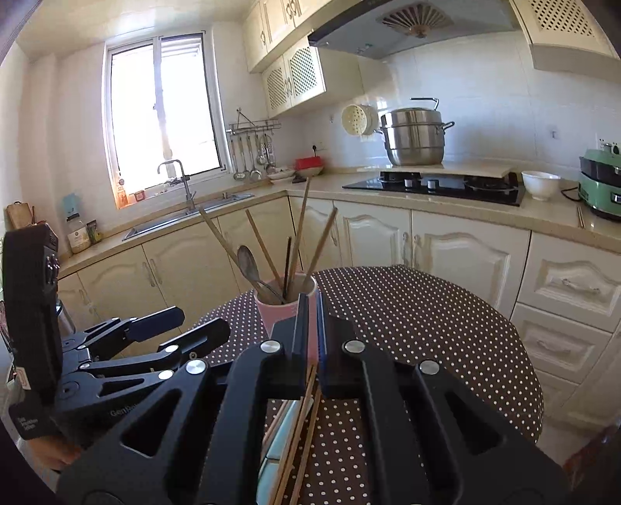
camera-to-point at <491, 232> distance: 53 centimeters
camera proximity the point at <226, 115> vs the point at <191, 299>: the point at <191, 299>
depth at the point at <404, 103>: 115 centimeters
the point at <280, 178> depth: 178 centimeters
